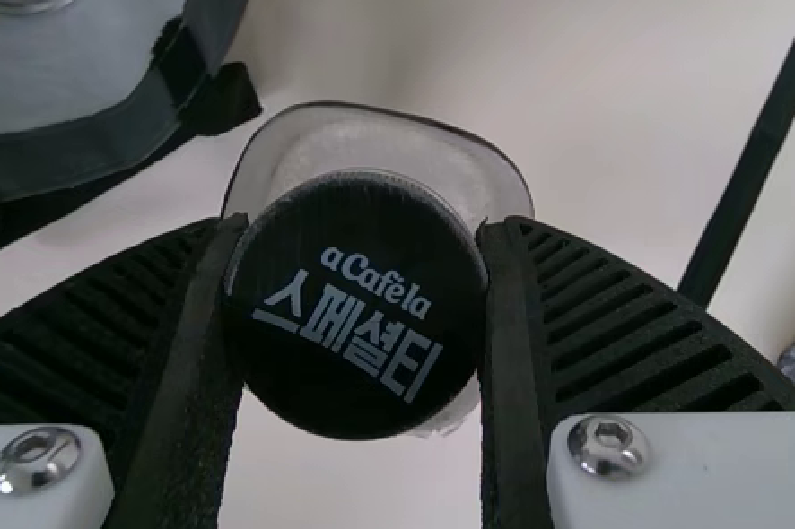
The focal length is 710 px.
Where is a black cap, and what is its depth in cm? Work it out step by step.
Pixel: (356, 280)
Edges: (356, 173), (356, 438)
Apparent size = 438 - 173 = 265 px
Actual size ≈ 3.8 cm
Depth = focal length * actual size / apparent size = 710 * 3.8 / 265 = 10.2 cm
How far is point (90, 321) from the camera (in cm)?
8.9
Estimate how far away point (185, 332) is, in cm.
8.8
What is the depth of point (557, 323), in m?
0.089
